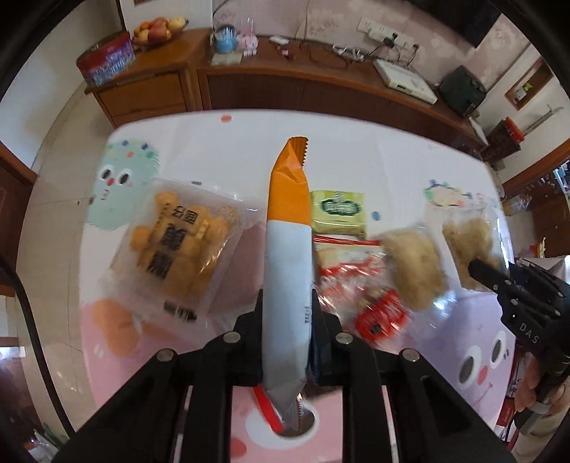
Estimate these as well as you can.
Operator: Relative to the camera, is the green biscuit packet at pixel [337, 211] farther off than pixel [336, 80]?
Robot: no
Operator: farther from camera: pixel [160, 317] or pixel [172, 71]?
Robot: pixel [172, 71]
Operator: Looking at this photo, what's the depth of pixel [281, 323] in inches? No need to be exact. Number only.
Robot: 3
Operator: From this vantage point, how far off is pixel [322, 206] in inches? No need to be exact. Number only.
Robot: 7
Operator: What's the camera depth reading for pixel [205, 203] in inches? No need to be exact. Number only.
Robot: 6
Operator: Depth estimate for pixel [436, 136], please. (Unit: inches) No need to be exact. Number only.
Robot: 38
Operator: distance from pixel [281, 323] to the green biscuit packet at pixel [337, 211] in inches? No need to be exact. Number only.
Robot: 5
